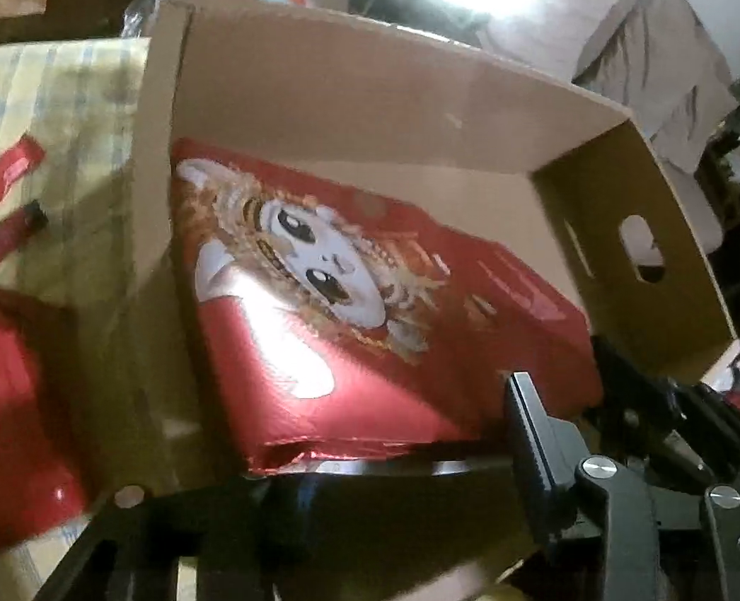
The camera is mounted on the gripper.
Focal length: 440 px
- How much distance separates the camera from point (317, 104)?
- It's roughly 21.8 centimeters from the lens.
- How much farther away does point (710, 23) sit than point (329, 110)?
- 87.6 centimeters more distance.
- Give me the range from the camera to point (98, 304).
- It's 18.4 centimeters away.
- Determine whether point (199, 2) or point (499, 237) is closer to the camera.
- Point (199, 2) is nearer.
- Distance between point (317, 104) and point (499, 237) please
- Close to 17.4 centimeters.
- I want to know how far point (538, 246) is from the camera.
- 34.0 centimeters or so.
